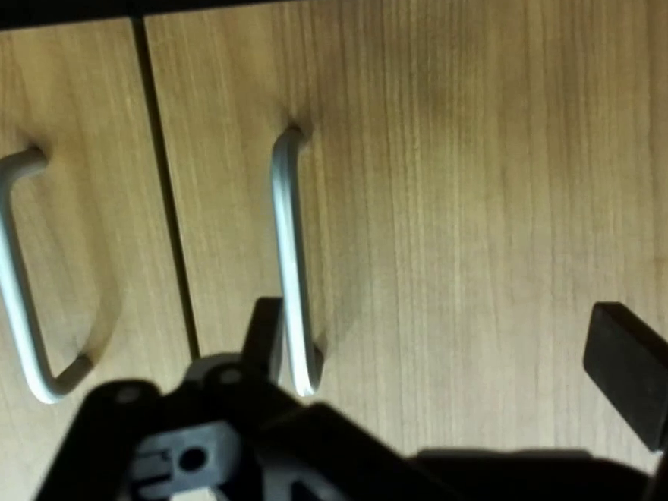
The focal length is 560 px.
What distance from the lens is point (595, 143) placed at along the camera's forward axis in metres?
0.206

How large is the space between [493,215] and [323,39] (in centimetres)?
9.2

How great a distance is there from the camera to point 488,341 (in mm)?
233

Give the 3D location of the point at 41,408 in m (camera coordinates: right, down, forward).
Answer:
(-0.138, 0.074, 0.262)

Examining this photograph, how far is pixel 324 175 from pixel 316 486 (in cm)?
15.0

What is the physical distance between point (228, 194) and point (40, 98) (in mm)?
81

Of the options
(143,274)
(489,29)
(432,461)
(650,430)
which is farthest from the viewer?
(143,274)

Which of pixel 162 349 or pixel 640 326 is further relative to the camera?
pixel 162 349

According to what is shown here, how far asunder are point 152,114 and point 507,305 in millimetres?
160

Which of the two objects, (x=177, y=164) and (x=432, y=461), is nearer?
(x=432, y=461)

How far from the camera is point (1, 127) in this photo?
223 millimetres

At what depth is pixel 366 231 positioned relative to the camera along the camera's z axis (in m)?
0.223

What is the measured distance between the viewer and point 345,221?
22.2cm

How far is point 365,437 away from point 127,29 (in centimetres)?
18.3

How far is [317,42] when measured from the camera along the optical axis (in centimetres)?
20.4

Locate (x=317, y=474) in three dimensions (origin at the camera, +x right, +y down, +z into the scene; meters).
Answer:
(-0.002, 0.033, 0.081)

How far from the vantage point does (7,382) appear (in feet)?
0.851

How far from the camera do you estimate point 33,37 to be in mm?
212

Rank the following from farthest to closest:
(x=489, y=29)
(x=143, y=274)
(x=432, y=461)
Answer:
1. (x=143, y=274)
2. (x=489, y=29)
3. (x=432, y=461)

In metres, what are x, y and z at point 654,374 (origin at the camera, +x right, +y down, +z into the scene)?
(0.073, 0.028, 0.127)

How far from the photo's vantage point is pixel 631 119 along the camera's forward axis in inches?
7.97

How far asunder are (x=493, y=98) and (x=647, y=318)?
0.358 ft

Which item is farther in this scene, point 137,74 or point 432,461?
point 137,74
